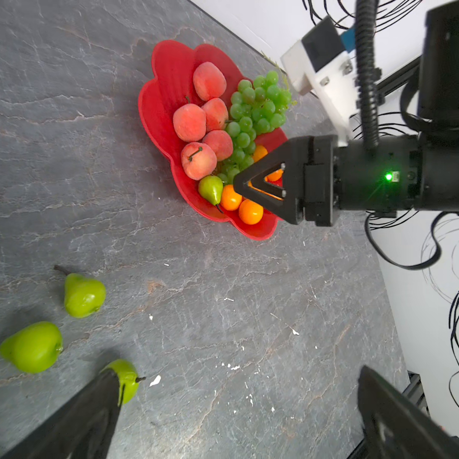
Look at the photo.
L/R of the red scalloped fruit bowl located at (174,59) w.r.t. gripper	left
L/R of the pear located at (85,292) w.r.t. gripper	left
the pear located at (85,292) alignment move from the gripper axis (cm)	left by 12; down by 4
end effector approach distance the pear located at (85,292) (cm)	10
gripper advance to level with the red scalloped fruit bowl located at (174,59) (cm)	30
